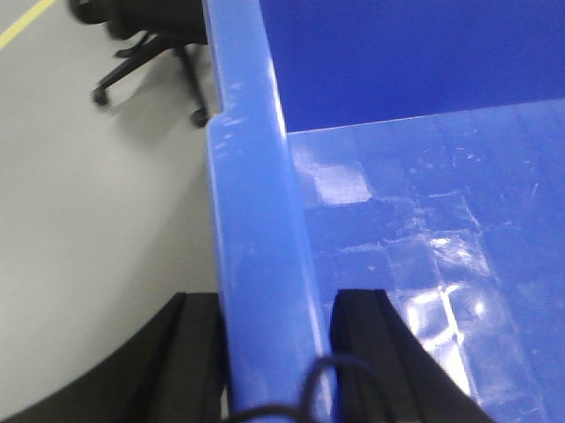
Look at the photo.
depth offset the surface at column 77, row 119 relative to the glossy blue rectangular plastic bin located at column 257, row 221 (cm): 144.8
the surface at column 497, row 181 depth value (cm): 30.0
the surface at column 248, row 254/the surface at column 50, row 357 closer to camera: surface at column 248, row 254
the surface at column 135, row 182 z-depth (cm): 143.8
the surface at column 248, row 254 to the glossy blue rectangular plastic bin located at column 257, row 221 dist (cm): 0.9
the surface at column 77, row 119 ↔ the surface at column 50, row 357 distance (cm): 80.1
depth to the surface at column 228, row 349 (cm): 10.1
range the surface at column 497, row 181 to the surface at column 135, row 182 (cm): 128.8
